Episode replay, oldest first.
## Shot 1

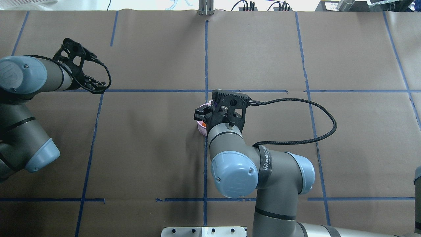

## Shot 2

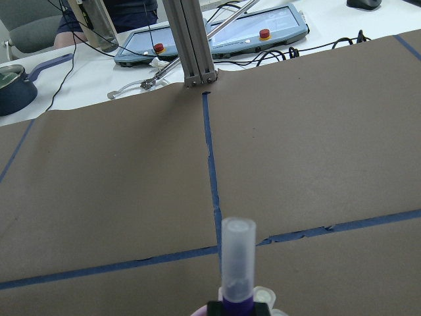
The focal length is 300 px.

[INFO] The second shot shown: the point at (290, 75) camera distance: 59.8 cm
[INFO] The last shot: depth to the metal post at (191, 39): 56.7 cm
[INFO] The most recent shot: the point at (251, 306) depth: 14.0 cm
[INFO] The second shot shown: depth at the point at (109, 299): 35.8 cm
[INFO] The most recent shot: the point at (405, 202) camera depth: 36.3 cm
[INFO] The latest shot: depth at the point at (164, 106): 61.8 cm
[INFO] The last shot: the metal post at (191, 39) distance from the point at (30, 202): 39.9 cm
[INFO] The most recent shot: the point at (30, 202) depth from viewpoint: 50.6 cm
